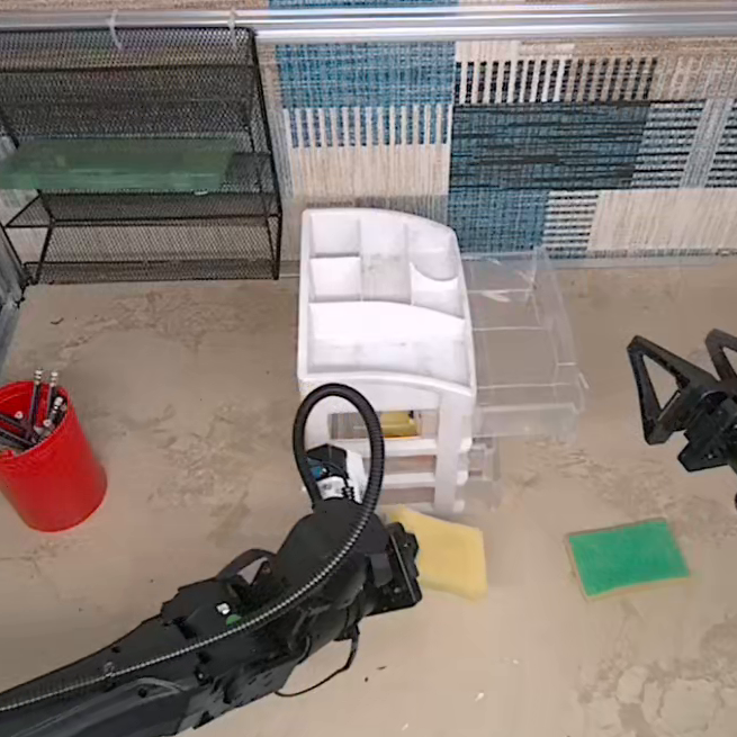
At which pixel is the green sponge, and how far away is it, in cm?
(619, 557), 93.0 cm
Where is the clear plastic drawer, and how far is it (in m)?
(529, 383), 0.940 m
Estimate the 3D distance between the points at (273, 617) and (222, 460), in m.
0.52
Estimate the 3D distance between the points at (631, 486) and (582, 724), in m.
0.28
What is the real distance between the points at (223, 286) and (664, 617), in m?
0.73
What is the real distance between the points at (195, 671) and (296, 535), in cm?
11.0
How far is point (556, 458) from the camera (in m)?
1.04
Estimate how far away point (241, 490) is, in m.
1.01
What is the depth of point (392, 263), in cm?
95.0
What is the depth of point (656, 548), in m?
0.94
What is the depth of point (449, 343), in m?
0.88
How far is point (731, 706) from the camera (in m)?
0.85
